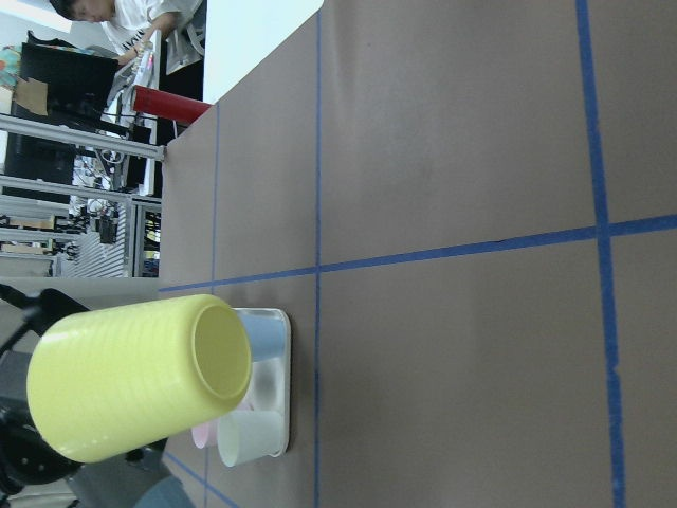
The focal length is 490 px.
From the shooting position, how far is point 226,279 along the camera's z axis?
37.82 inches

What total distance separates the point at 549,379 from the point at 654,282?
0.112 meters

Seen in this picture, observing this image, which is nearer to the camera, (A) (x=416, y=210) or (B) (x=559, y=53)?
(B) (x=559, y=53)

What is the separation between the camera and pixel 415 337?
1.734 ft

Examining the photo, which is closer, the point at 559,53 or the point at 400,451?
the point at 559,53

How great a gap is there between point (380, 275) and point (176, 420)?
353 millimetres

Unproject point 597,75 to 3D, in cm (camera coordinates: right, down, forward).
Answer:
(20.4, -14.0, 38.7)

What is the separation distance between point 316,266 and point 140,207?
1447mm

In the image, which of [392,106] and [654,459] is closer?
[654,459]

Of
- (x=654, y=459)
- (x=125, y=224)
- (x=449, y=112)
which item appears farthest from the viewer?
(x=125, y=224)

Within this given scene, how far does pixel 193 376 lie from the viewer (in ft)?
0.835

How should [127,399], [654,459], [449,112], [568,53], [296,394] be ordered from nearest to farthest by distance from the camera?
[127,399], [654,459], [568,53], [449,112], [296,394]

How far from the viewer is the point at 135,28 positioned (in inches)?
91.36

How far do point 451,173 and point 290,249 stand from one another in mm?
333

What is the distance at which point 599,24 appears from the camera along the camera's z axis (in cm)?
38.8

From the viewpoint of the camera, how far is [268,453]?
716 mm

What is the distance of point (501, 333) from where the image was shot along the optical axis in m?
0.440

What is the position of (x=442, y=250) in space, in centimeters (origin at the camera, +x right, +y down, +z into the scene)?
(10.7, -0.2, 50.7)

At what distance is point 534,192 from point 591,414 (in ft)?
0.606

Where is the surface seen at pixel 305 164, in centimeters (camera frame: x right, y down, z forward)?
(-5.3, -13.5, 74.9)

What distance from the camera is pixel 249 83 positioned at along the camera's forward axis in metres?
0.947

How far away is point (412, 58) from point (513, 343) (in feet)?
1.118

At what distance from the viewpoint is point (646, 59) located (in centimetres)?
35.7
